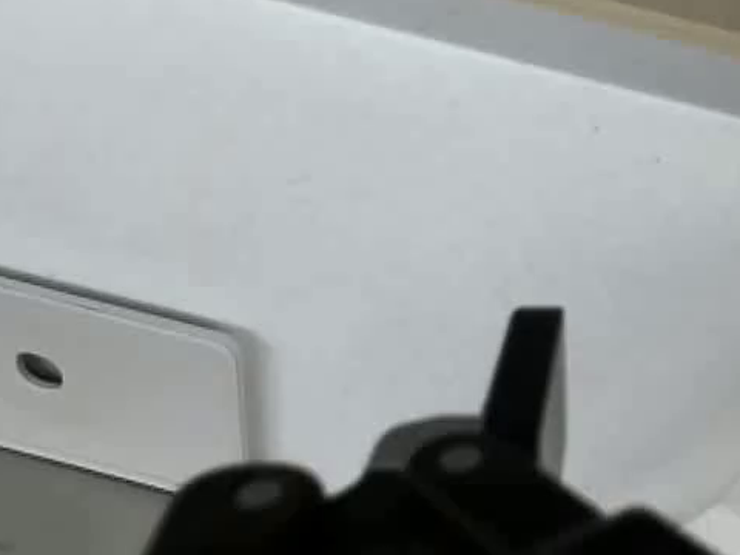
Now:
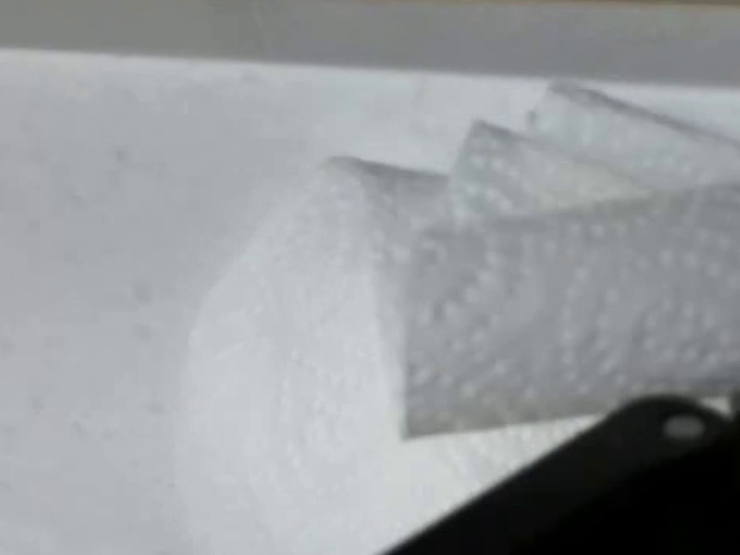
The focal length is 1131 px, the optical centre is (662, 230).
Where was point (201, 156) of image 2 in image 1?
[208, 27]
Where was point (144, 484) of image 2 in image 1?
[126, 189]
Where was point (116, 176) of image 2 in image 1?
[152, 27]
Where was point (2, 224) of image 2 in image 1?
[66, 38]
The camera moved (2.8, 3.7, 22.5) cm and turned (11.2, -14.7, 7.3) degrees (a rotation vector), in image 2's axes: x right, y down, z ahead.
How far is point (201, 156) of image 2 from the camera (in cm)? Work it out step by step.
In image 1: (208, 27)
Lens distortion: small
Corrected for the turn = (208, 27) rotated by (-11.2, 14.7, -7.3) degrees = (516, 294)
Parallax in x = 516 - 201 = 315 px
Pixels from centre = 516 - 662 = -146 px
Depth = (focal length × move right - pixels from centre × move ahead) / parallax = (1131 × 2.8 - (-146) × 22.5) / 315 = (3166.8 - (-3285)) / 315 = 6451.8 / 315 = 20.5 cm
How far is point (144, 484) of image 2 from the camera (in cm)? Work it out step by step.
In image 1: (126, 189)
Lens distortion: small
Corrected for the turn = (126, 189) rotated by (-11.2, 14.7, -7.3) degrees = (456, 453)
Parallax in x = 456 - 144 = 312 px
Pixels from centre = 456 - 662 = -206 px
Depth = (focal length × move right - pixels from centre × move ahead) / parallax = (1131 × 2.8 - (-206) × 22.5) / 312 = (3166.8 - (-4635)) / 312 = 7801.8 / 312 = 25.0 cm
